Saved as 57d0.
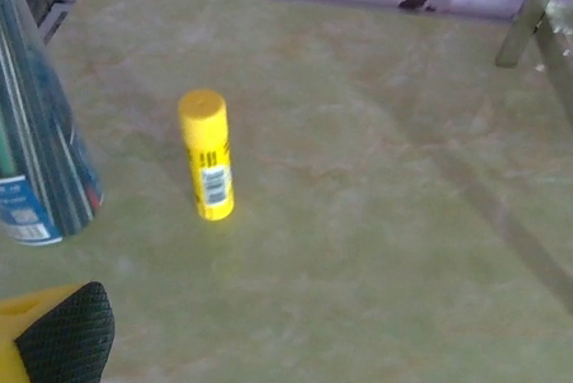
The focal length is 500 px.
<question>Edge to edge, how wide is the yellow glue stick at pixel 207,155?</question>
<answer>Approximately 25 millimeters</answer>
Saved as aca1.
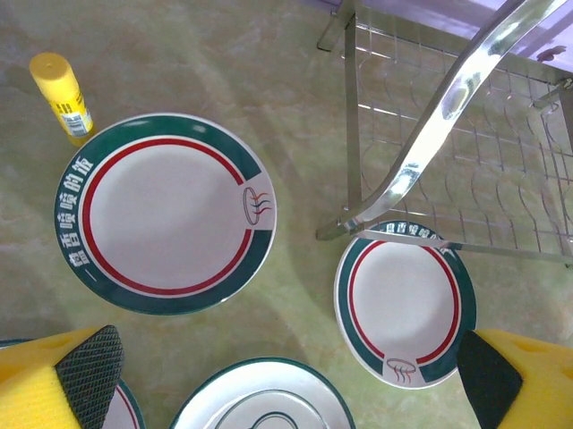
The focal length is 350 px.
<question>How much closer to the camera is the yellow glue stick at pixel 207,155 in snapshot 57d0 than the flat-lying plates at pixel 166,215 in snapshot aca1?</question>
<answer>52 millimeters</answer>
